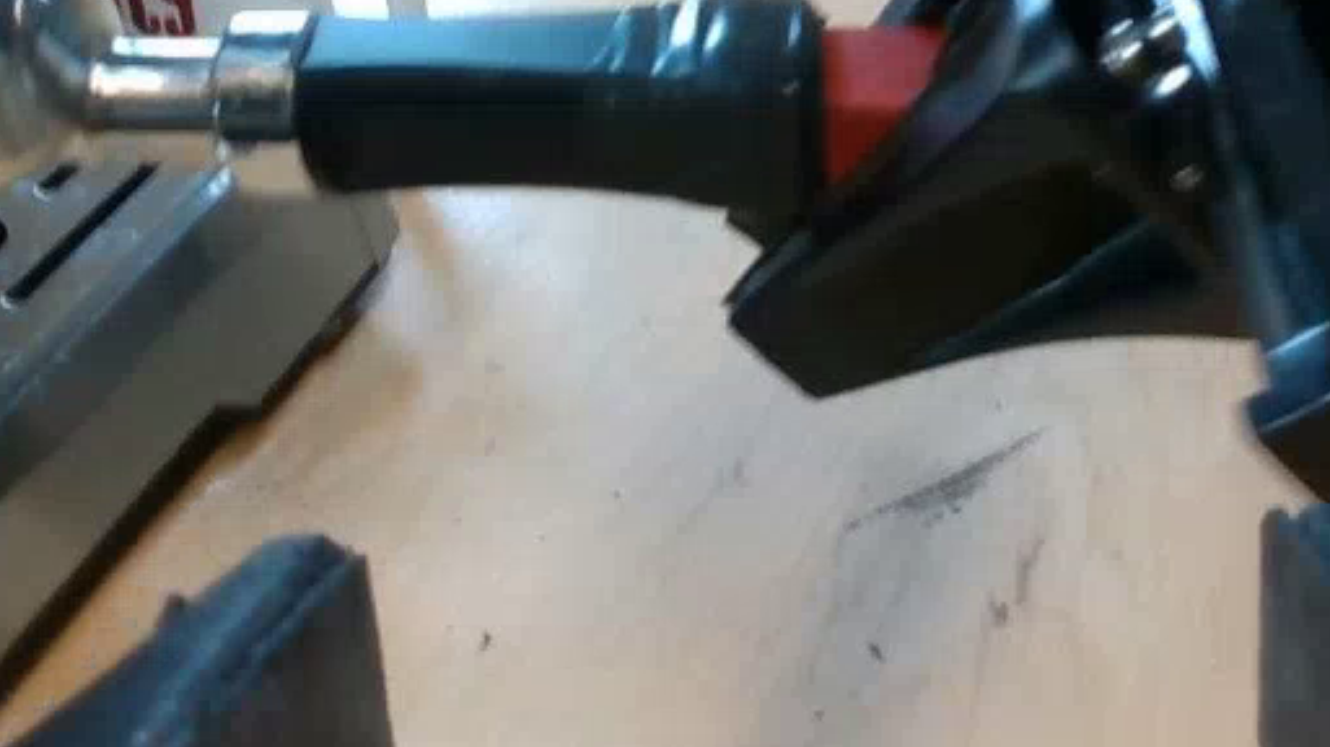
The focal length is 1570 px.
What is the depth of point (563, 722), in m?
0.328
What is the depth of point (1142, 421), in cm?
41.2
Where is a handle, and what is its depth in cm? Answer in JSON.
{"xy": [688, 99], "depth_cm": 20.6}
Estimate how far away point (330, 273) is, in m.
0.386
